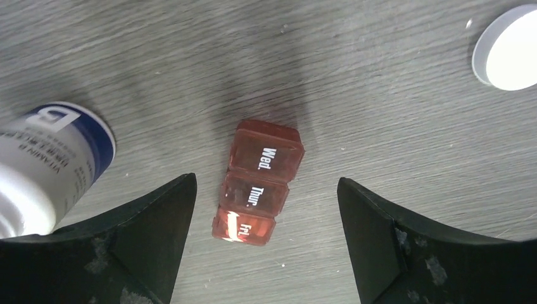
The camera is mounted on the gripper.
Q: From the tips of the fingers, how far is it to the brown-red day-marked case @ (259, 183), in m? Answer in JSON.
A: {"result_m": 0.013}
